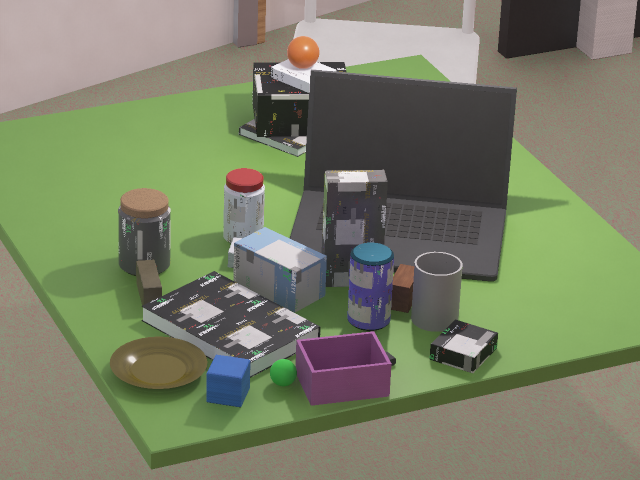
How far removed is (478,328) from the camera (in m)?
3.565

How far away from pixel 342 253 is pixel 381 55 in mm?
1910

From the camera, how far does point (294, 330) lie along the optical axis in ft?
11.636

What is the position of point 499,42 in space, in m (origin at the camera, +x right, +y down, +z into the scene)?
(0.505, -0.555, 6.650)

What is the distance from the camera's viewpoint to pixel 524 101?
252.09 inches

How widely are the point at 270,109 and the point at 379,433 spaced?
1.109 meters

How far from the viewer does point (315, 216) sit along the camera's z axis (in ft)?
12.755

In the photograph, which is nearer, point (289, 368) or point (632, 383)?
point (289, 368)

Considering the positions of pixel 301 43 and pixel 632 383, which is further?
pixel 632 383

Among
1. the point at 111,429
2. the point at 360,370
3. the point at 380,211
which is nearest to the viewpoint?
the point at 360,370

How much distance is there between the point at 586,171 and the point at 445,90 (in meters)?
2.231

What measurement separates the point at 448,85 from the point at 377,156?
0.171 m

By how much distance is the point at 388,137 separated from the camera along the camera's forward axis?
12.853ft

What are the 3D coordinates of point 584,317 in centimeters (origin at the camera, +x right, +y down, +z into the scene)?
(40.9, 12.0, 366.1)

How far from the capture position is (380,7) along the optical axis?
6917 mm

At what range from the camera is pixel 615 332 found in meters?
3.625

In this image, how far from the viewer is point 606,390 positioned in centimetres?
516.1
